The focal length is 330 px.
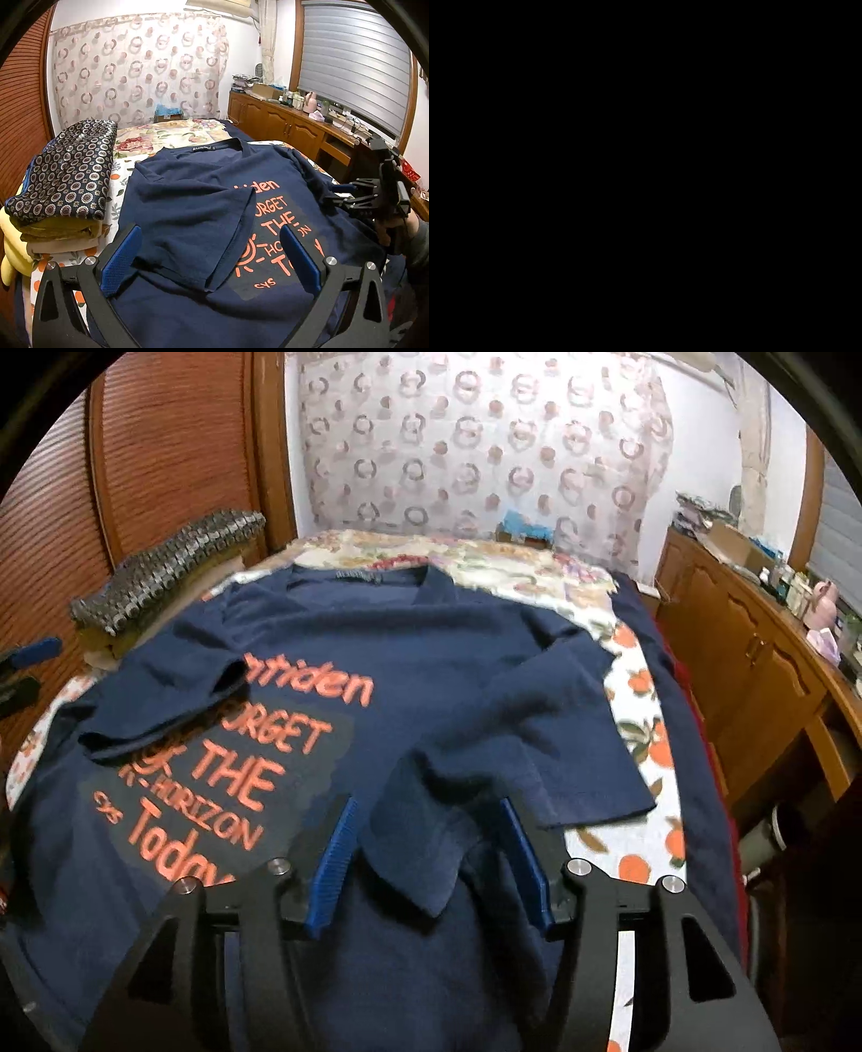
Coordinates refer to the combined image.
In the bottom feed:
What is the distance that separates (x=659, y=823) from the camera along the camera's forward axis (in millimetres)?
144

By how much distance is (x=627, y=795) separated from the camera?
151 mm

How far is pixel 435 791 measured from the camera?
143 millimetres

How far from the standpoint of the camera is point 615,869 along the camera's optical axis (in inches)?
5.02

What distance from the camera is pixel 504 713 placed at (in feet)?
0.55

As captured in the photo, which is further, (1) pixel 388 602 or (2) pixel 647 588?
(2) pixel 647 588

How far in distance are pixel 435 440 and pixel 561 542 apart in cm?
95.1

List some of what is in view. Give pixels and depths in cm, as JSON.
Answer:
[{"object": "collar label", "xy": [354, 574], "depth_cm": 31.8}, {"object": "patterned curtain", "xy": [484, 449], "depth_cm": 140.6}]

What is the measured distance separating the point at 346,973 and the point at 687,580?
6.404ft

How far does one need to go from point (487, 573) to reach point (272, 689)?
970 millimetres

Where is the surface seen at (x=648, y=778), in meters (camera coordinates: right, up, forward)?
(0.130, -0.035, 0.164)

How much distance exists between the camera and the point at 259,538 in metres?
1.13

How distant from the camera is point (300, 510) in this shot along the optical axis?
1.88 metres

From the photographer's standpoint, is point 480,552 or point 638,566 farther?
point 638,566

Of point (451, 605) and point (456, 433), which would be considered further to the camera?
point (456, 433)

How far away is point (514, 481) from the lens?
150.1 centimetres

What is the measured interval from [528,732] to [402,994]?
13.6 centimetres

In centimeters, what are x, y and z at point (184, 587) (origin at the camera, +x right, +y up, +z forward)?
(-31.5, 17.0, 32.3)
